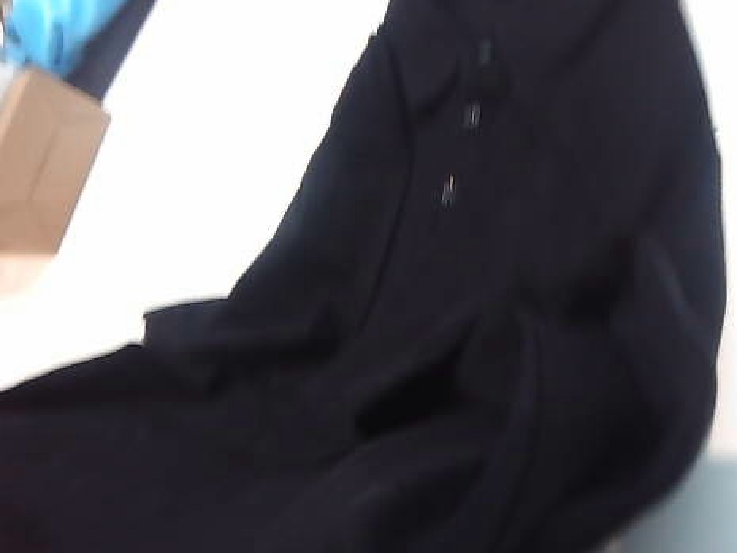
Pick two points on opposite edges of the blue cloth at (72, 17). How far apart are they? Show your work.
Actual size ≈ 12.7 cm
Endpoints: (10, 17), (113, 17)
Size in pixels = 113 - 10 = 103 px
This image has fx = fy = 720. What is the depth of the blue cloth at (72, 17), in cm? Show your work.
Distance from the camera = focal length × actual size / size in pixels = 720 × 12.7 / 103 = 88.8 cm
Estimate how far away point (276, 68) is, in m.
0.596
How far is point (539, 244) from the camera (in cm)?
32.5
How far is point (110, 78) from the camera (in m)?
0.854
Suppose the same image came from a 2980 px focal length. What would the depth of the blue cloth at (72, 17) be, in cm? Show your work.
Distance from the camera = focal length × actual size / size in pixels = 2980 × 12.7 / 103 = 367.4 cm
